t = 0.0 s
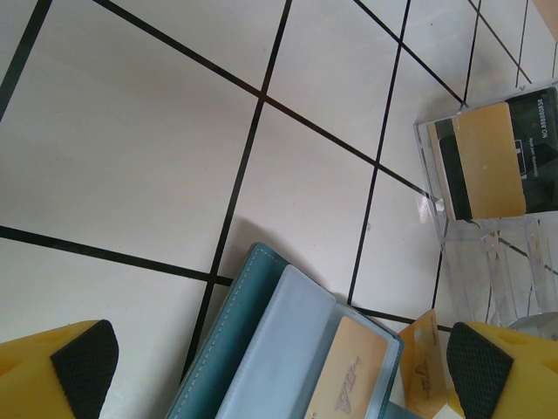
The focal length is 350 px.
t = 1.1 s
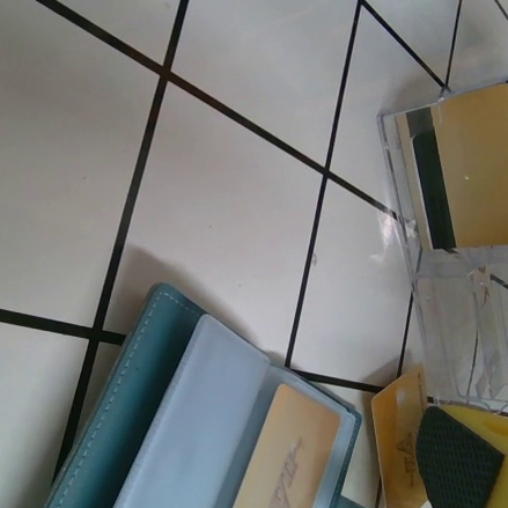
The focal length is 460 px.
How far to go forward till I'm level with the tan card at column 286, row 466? 6.9 cm forward.
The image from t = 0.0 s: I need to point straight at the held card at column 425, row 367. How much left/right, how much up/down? You'd go 11.6 cm to the right and 15.9 cm down.
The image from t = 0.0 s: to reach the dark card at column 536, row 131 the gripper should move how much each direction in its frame I'd say 18.0 cm to the right, 1.6 cm up and 17.2 cm forward.
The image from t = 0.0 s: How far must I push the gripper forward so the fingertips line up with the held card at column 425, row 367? 12.1 cm from the fingertips.
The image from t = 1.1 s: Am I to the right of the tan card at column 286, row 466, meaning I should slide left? no
